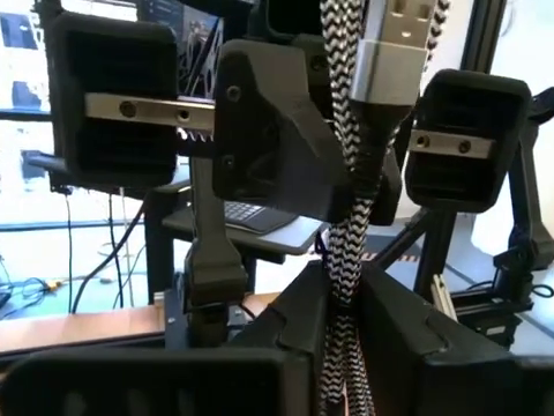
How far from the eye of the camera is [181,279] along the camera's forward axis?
51.9 cm

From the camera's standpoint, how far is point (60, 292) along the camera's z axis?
2181mm

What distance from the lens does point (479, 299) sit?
0.723 metres

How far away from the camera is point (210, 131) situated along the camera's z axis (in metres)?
0.149

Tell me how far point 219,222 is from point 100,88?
1.206ft

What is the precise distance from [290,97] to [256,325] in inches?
3.15

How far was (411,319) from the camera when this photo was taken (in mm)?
68

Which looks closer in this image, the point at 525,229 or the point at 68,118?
the point at 68,118

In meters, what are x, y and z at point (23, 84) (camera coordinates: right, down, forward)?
(-1.710, -0.833, 2.646)

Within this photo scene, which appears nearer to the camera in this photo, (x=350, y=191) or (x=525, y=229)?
(x=350, y=191)

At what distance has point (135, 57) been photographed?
0.139 m

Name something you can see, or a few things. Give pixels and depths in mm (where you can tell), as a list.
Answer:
- silver plug (390, 52): 76 mm
- black-and-white braided USB cable (360, 206)
- braided strands (337, 283)

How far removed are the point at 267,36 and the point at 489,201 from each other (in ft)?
0.413

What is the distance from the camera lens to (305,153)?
0.319 feet

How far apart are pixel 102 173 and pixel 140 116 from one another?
0.028 meters

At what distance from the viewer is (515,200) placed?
715mm

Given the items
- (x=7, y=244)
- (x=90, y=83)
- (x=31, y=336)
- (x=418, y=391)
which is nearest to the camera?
(x=418, y=391)

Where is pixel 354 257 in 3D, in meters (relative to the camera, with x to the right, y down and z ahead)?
(0.019, 0.012, 0.090)
